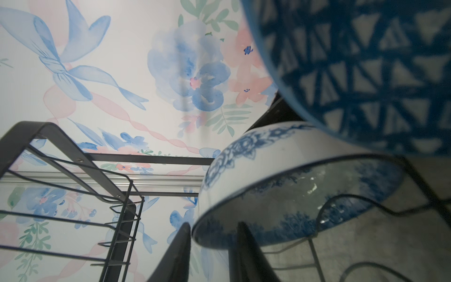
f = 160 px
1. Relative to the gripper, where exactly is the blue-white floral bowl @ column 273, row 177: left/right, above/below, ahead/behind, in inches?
right: 0.9, then up: 1.9, then back: 0.6
